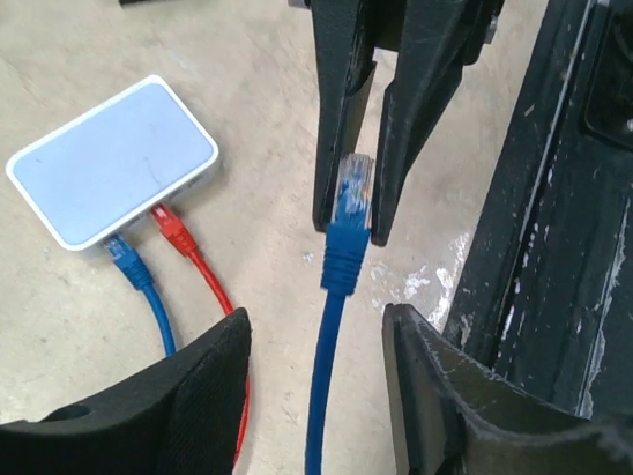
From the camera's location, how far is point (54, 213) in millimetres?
285

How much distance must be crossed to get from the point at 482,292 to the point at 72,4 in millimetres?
340

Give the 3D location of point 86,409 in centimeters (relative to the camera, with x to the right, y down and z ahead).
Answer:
(-3.5, 2.6, 7.8)

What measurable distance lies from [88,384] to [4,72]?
0.675 ft

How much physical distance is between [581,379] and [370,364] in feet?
0.45

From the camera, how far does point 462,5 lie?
127mm

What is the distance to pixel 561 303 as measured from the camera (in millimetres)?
321

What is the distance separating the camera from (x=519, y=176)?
13.80 inches

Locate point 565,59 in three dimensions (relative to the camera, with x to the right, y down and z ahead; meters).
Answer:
(0.201, -0.144, 0.383)

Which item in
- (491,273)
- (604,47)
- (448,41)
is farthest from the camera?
(604,47)

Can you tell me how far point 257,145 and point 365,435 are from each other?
19.5cm

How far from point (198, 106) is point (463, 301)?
0.22 meters

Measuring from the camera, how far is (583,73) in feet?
1.23

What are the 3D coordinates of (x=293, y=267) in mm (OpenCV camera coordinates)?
(-13, 19, 314)

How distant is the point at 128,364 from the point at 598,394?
28.7cm

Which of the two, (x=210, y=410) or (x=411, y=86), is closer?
(x=210, y=410)

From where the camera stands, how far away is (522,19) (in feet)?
1.28

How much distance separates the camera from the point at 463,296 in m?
0.32

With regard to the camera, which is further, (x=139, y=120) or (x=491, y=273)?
(x=491, y=273)

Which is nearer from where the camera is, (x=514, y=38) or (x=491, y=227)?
(x=491, y=227)

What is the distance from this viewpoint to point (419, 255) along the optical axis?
1.065ft

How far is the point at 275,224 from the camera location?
12.60 inches

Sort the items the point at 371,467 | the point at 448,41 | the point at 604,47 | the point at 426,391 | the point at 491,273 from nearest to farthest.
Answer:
the point at 426,391, the point at 448,41, the point at 371,467, the point at 491,273, the point at 604,47
